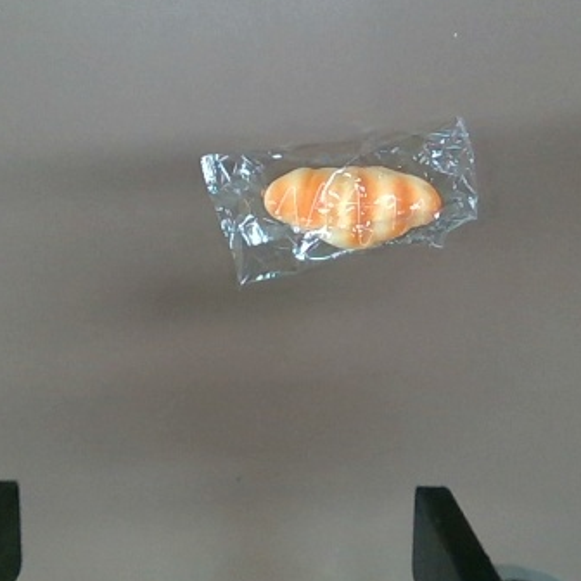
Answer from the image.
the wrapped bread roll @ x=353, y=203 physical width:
0.062 m
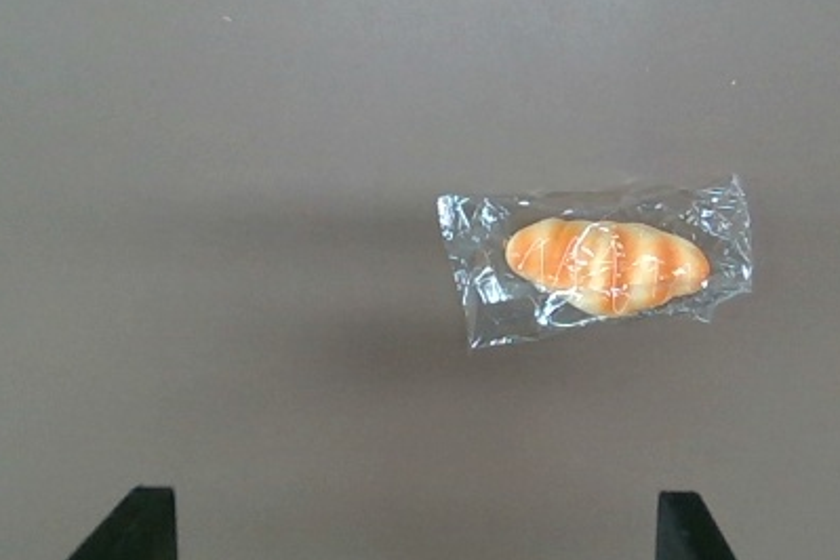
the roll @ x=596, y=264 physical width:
0.062 m
